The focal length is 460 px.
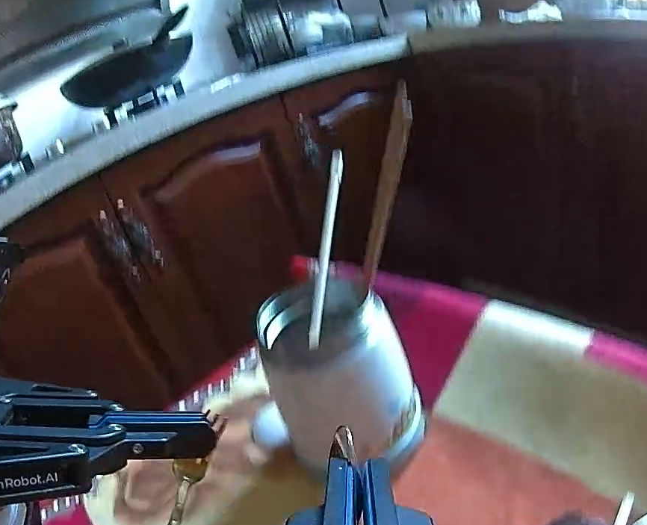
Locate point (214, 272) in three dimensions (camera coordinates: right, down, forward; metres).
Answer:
(-0.218, 0.017, 0.905)

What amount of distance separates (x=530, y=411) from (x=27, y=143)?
1325 millimetres

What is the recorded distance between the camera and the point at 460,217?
1229 millimetres

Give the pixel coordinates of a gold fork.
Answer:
[176,524]

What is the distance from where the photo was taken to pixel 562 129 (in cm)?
86.5

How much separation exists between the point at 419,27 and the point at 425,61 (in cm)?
36.9

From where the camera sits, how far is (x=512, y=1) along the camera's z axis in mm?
1251

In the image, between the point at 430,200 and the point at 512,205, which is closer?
the point at 512,205

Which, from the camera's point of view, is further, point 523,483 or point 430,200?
point 430,200

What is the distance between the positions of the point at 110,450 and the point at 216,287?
765mm

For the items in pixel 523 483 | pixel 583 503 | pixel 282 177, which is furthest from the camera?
pixel 282 177

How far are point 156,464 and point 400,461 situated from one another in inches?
9.52

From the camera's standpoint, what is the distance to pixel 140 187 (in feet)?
2.576

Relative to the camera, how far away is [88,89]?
2.878 feet

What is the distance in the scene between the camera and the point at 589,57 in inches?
28.90

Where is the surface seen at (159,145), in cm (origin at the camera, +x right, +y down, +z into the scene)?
(-29.6, -22.3, 79.0)

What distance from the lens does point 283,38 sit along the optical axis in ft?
4.240

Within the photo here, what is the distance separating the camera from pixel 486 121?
1.015 meters
